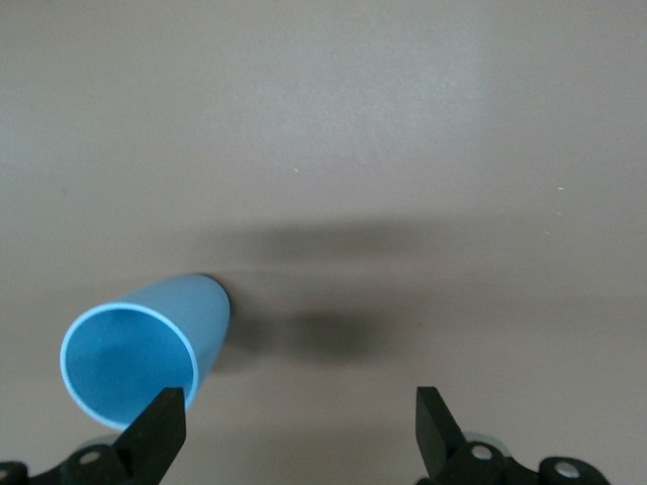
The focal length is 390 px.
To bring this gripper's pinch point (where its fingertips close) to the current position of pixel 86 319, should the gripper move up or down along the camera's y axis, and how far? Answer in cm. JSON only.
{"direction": "up", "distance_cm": 2.2}

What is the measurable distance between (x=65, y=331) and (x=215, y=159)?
7.50 inches

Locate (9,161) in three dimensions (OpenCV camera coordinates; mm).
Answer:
(-228, -62, 280)

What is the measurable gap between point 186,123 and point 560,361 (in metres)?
0.320

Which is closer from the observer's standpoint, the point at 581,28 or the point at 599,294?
the point at 581,28

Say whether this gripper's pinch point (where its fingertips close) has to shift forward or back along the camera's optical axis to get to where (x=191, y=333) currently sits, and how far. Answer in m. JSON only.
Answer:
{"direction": "forward", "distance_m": 0.049}

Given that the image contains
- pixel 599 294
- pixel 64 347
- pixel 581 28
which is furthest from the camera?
pixel 599 294

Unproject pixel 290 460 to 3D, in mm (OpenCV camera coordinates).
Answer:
(-30, 175, 319)

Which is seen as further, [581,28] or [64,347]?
[581,28]

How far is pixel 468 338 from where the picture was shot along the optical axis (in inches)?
11.51

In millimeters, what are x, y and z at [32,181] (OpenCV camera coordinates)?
(-214, -48, 283)

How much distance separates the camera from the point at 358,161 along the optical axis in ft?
0.886

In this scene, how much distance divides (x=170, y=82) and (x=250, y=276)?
14.5 centimetres

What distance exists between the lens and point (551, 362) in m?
0.290

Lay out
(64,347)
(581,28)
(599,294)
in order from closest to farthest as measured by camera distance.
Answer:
(64,347) → (581,28) → (599,294)

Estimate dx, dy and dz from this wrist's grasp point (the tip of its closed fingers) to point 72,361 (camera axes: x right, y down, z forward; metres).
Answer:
(-0.132, 0.002, 0.054)

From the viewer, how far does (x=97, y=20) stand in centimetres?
25.5

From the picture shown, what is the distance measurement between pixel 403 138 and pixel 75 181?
0.237 m

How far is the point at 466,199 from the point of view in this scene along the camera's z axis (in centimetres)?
27.1

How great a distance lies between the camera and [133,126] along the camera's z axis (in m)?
0.272

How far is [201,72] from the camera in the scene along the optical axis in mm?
260

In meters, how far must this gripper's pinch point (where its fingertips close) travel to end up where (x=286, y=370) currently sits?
0.148

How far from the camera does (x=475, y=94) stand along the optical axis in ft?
0.830

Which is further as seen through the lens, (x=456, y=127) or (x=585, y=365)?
(x=585, y=365)

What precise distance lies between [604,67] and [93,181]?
0.352m

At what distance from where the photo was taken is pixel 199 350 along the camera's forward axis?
0.216 meters

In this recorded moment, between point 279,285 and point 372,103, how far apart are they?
0.475 feet
